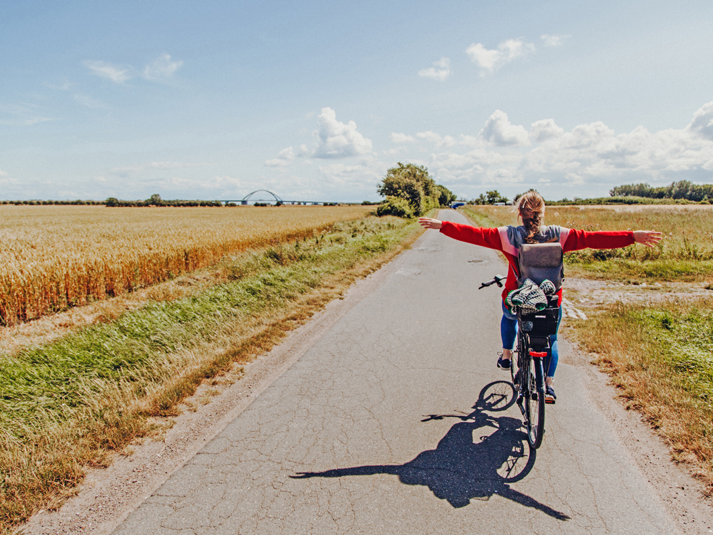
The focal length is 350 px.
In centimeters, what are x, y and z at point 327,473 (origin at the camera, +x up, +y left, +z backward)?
(-162, 23, -279)

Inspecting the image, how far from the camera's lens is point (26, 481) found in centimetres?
260

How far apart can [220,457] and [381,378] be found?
79.7 inches

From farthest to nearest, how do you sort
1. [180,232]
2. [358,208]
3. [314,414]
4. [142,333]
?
[358,208]
[180,232]
[142,333]
[314,414]

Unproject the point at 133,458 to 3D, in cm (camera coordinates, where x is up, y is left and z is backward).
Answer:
(-161, 187, -297)

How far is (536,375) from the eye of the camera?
9.90 feet

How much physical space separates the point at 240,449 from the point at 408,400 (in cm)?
177

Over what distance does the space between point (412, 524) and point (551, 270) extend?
2.16m

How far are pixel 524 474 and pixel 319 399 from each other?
80.7 inches

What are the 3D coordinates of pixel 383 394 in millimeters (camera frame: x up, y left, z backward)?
(-1424, -305, -3972)

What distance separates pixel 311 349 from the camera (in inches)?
208

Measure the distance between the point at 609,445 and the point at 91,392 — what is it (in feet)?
16.8

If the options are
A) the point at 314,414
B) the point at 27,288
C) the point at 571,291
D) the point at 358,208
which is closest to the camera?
the point at 314,414

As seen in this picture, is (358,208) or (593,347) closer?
(593,347)

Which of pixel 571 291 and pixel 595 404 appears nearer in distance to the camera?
pixel 595 404

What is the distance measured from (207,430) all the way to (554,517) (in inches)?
115

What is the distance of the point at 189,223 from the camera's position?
2836 cm

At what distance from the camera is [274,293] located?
25.4 feet

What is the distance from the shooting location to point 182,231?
1875cm

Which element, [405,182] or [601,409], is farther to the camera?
[405,182]

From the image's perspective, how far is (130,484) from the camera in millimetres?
2692

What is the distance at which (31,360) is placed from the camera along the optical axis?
15.1 ft

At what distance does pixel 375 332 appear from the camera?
5984mm
